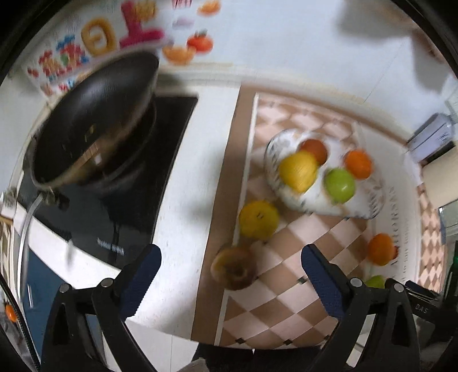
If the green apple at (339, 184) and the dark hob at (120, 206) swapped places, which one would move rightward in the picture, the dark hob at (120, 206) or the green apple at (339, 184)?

The dark hob.

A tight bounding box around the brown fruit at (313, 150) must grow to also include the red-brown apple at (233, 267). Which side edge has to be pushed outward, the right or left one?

Left.

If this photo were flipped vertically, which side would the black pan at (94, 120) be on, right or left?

Left.

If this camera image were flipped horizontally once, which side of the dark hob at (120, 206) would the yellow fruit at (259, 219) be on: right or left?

Left.

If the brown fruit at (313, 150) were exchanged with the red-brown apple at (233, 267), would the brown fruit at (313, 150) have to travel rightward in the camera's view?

No.

